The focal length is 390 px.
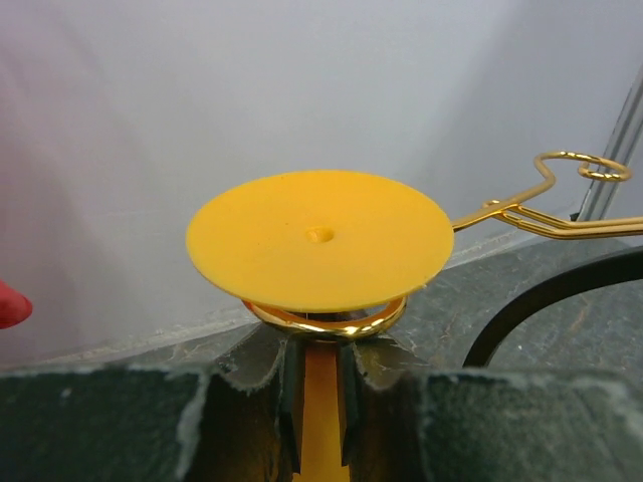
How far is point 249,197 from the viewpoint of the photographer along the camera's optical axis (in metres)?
0.127

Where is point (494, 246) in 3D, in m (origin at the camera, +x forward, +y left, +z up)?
(0.629, -0.269, -0.010)

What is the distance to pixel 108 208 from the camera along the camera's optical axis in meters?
0.346

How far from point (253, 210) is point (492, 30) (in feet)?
1.437

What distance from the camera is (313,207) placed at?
122mm

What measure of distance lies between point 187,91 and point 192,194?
92 mm

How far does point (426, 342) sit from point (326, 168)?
229 mm

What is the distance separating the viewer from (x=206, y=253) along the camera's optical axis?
103mm

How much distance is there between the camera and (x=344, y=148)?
1.367ft

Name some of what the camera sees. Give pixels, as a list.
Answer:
- inverted orange wine glass (319, 239)

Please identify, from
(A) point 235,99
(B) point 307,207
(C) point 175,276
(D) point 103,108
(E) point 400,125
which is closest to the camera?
(B) point 307,207

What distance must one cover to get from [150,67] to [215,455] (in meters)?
0.342

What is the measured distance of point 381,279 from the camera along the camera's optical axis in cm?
9.4

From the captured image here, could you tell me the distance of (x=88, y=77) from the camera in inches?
11.66

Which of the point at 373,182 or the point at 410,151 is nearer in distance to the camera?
the point at 373,182

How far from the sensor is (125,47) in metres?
0.297

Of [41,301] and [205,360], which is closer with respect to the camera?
[41,301]

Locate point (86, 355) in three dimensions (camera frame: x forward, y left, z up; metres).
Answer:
(0.403, 0.250, -0.120)
